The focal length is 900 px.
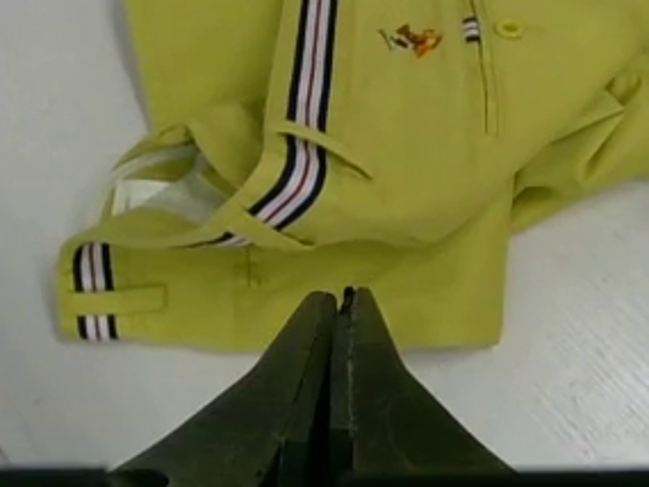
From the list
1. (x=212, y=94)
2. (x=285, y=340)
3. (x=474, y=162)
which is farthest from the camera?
(x=212, y=94)

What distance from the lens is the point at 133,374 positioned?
0.481 metres

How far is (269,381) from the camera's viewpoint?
10.3 centimetres

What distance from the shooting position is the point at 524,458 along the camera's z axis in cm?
45.7

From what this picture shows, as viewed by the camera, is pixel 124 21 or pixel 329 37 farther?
pixel 124 21

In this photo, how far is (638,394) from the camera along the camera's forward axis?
1.526 feet

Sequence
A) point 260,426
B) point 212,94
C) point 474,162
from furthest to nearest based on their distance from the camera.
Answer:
1. point 212,94
2. point 474,162
3. point 260,426

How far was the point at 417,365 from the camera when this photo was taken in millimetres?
476

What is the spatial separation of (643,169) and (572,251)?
2.30 inches

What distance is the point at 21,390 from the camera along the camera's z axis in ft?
1.582

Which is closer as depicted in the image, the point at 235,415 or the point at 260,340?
the point at 235,415

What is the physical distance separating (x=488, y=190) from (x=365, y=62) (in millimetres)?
90

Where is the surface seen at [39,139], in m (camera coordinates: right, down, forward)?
(-0.164, -0.060, 0.528)

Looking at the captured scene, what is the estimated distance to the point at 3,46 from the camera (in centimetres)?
54.8

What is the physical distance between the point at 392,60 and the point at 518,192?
0.097m

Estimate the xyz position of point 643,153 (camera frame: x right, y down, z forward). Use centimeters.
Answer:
(17.0, -4.8, 46.9)

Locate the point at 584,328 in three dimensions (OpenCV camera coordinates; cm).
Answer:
(13.9, 4.5, 47.7)

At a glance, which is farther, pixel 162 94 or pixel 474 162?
pixel 162 94

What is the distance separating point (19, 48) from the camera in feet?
1.795

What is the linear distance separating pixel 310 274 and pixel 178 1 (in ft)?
0.598

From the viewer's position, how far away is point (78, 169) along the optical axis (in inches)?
20.48

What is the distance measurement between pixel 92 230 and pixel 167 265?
0.155 feet

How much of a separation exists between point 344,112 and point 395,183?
0.044m
